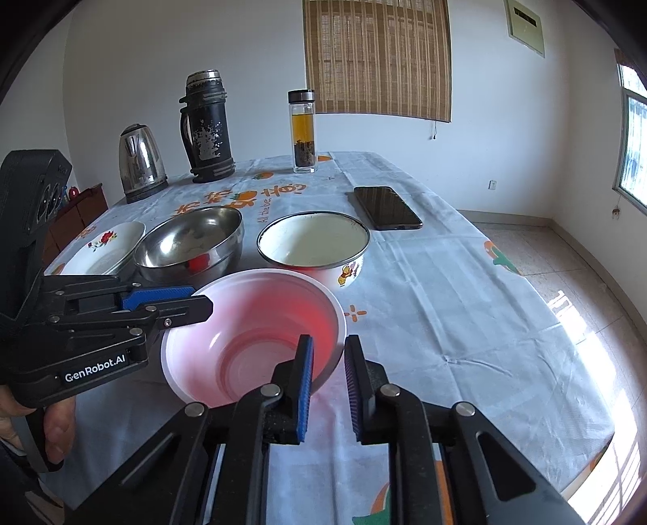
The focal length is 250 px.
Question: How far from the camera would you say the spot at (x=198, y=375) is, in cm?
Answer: 13.9 centimeters.

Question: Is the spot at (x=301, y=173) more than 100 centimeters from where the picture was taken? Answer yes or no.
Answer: No.

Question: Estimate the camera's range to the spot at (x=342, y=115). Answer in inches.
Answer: 62.8 inches.

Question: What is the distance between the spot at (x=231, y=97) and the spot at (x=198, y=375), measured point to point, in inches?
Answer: 78.6 inches.

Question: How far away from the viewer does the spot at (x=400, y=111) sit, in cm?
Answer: 156.6 centimeters.

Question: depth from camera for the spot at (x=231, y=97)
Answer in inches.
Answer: 55.1 inches.

